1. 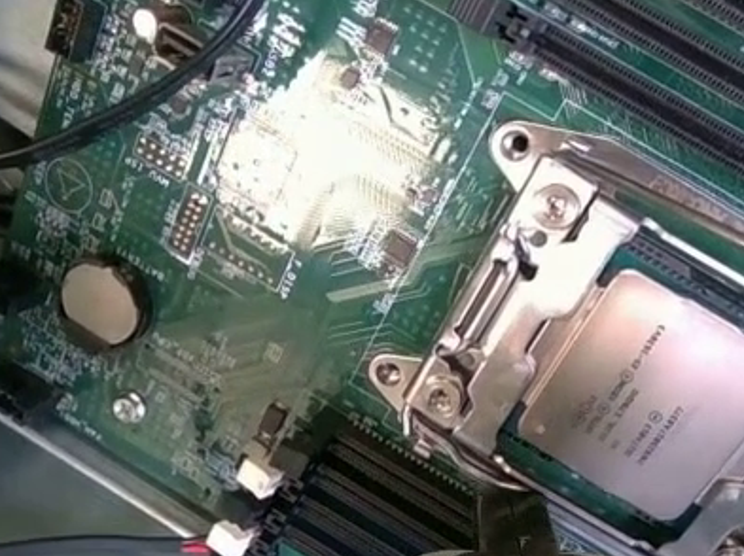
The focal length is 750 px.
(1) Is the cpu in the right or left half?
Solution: right
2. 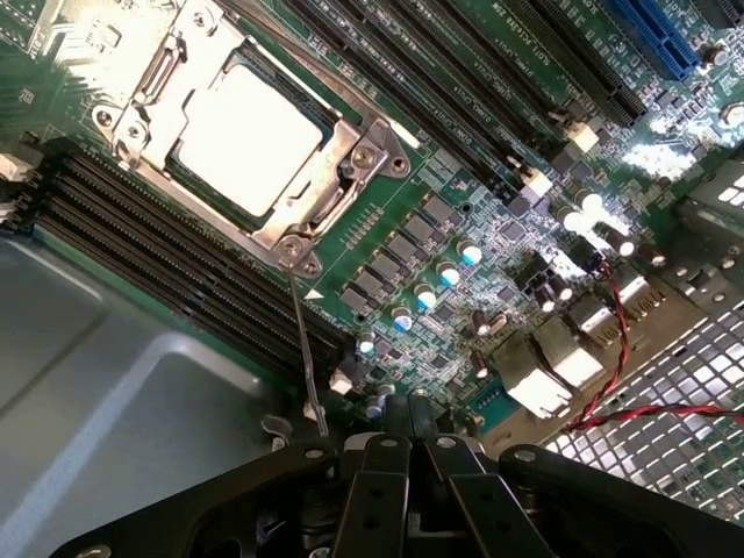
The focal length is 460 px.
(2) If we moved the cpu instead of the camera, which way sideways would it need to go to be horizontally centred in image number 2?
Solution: right
